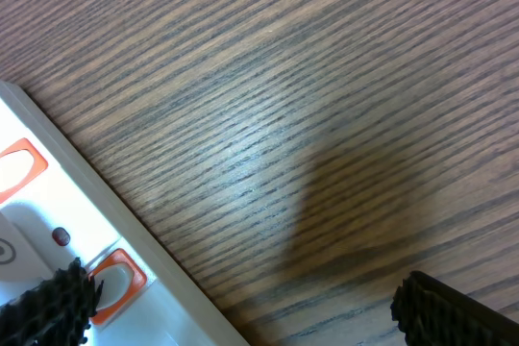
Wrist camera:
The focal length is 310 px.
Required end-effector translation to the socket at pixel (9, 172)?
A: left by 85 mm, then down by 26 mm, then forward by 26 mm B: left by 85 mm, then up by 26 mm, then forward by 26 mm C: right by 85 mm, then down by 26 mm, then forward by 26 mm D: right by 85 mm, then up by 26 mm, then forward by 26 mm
B
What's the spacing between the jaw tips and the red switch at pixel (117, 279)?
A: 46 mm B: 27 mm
A
